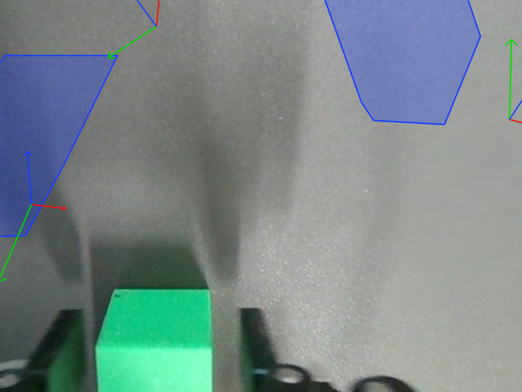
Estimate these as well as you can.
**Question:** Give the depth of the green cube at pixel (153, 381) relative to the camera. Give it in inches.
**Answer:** roughly 5.3 inches

